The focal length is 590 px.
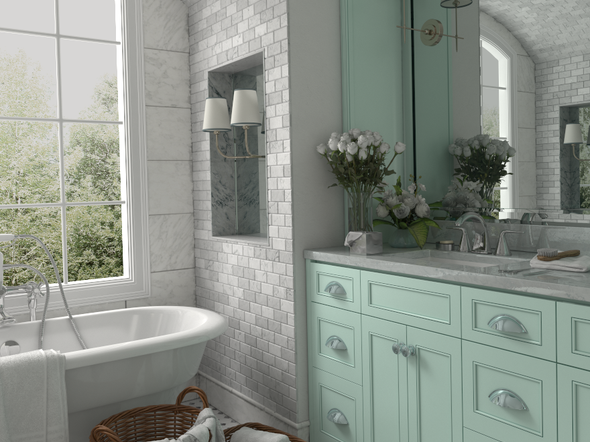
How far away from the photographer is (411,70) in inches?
136

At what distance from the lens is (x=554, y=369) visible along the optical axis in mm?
2051

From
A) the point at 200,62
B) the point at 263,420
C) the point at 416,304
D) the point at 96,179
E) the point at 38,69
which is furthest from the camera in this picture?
the point at 96,179

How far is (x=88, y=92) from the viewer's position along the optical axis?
8673 mm

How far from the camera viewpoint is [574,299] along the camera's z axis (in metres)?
2.02

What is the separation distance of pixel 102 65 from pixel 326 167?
21.6 ft

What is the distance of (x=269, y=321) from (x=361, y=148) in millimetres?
1132

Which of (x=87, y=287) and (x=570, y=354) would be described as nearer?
(x=570, y=354)

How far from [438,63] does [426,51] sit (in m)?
0.13

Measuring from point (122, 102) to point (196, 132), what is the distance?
522 millimetres

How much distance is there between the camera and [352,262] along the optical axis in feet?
9.45

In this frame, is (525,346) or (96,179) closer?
(525,346)

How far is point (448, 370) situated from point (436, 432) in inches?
11.3

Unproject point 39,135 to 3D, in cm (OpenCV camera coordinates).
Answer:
(-360, -120, 831)

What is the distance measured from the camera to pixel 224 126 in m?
3.67

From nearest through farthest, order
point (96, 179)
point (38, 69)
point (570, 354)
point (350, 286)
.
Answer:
point (570, 354) < point (350, 286) < point (38, 69) < point (96, 179)

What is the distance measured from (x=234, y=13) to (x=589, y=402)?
9.14 feet

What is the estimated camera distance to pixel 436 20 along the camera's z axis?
328cm

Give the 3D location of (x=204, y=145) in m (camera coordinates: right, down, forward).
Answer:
(-0.61, -0.51, 3.97)

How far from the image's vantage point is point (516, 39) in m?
2.89

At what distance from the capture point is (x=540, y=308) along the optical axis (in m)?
2.08

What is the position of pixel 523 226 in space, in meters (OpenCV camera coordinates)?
(1.12, 0.02, 2.91)

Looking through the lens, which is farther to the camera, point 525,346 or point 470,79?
point 470,79
